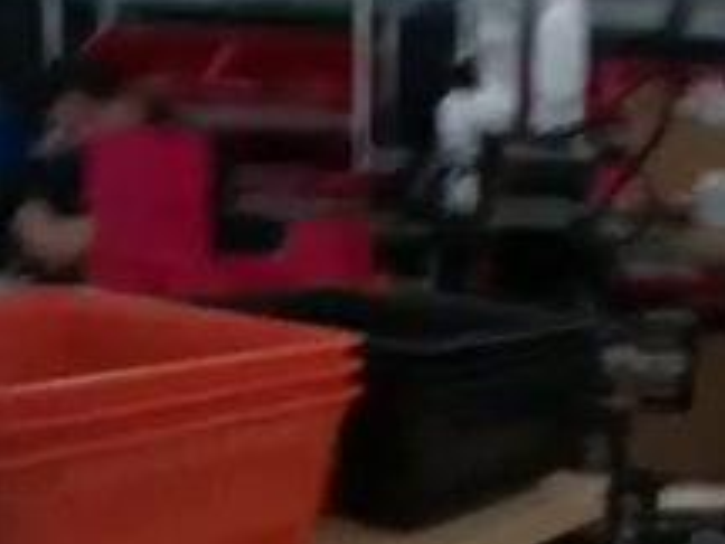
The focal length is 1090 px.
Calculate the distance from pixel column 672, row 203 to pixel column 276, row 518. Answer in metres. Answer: 2.387 metres.
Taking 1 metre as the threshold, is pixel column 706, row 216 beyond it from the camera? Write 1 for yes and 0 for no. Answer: 1
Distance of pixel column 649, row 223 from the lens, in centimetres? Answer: 245.3 centimetres.
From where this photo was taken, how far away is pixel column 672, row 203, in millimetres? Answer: 2568 millimetres.
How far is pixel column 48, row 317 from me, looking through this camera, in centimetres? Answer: 41.5 centimetres.
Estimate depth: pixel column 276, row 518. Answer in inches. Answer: 12.5 inches.
